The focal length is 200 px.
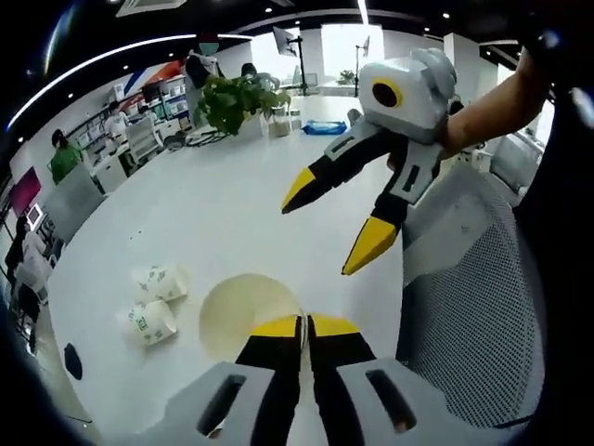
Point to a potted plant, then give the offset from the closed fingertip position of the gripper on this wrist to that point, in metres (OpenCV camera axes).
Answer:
(231, 100), offset (-0.244, -0.478, 0.441)

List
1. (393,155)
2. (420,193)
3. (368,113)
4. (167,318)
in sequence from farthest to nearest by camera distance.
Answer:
(167,318)
(393,155)
(368,113)
(420,193)

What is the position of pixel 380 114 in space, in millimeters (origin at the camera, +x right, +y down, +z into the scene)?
(70, -96, 147)

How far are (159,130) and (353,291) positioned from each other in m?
3.257

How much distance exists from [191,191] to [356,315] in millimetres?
520

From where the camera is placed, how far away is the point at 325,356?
2.46 inches

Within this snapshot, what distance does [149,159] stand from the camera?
2120 millimetres

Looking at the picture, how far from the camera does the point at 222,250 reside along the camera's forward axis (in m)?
0.336

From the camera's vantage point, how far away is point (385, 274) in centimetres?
27.5

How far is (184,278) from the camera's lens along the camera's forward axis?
0.962 ft

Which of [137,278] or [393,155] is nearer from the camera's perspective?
[393,155]

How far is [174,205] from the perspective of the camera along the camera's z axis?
46.0cm

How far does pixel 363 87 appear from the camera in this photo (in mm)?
132

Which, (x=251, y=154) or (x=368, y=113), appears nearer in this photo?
(x=368, y=113)

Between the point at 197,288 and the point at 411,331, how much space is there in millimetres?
342

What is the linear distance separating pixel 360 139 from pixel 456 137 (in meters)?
0.113

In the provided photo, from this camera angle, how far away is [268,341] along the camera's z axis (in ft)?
0.245

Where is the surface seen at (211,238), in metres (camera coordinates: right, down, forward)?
(-0.179, 0.032, 0.360)
